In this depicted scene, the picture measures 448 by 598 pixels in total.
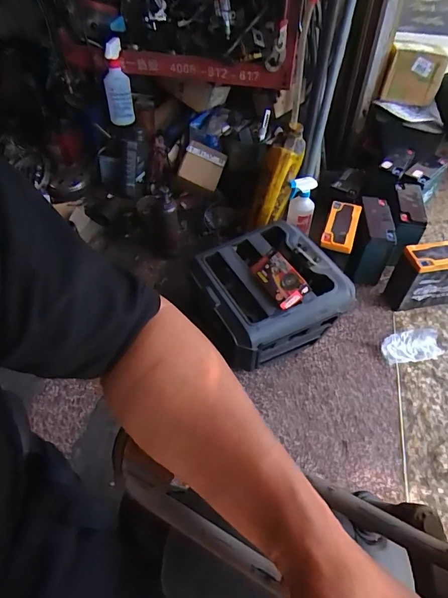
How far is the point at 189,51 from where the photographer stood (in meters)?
1.047

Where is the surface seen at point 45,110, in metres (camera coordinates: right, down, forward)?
(-0.553, -0.585, 1.234)

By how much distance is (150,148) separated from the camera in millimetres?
1252

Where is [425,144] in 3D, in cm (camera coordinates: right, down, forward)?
(66.2, -50.8, 131.0)

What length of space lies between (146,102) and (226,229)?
19.70 inches

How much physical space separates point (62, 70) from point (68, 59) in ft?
0.160

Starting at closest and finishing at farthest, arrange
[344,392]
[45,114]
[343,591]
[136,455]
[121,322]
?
[343,591]
[121,322]
[136,455]
[344,392]
[45,114]

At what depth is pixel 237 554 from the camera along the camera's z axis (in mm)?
292

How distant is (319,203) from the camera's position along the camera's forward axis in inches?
50.71

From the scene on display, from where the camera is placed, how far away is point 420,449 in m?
0.810

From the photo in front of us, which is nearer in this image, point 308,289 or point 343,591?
point 343,591

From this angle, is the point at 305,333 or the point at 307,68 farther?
the point at 307,68

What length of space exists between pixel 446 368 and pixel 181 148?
100.0 cm

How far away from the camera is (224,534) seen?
302mm

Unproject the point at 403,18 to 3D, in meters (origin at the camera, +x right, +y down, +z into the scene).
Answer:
(1.034, -1.616, 2.298)

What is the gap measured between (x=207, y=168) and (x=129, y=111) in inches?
10.75

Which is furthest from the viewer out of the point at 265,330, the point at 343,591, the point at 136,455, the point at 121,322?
the point at 265,330

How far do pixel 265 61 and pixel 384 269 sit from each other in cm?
64.9

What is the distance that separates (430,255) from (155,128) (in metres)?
0.896

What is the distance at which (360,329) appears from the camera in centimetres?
100.6

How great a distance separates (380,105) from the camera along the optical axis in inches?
51.33

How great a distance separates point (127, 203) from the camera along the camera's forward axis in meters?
1.241

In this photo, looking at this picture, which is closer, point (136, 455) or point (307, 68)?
point (136, 455)
